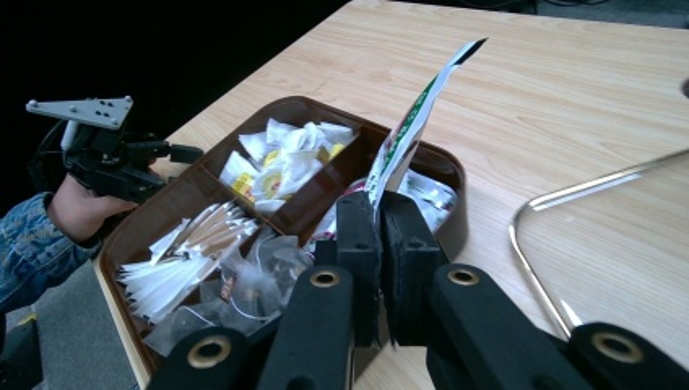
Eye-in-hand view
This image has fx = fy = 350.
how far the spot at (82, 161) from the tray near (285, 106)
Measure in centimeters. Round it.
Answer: My estimate is 22cm.
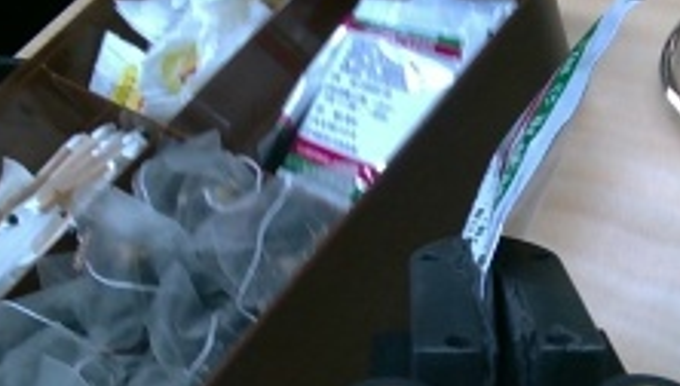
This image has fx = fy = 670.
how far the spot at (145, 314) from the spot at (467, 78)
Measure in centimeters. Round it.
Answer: My estimate is 13cm.
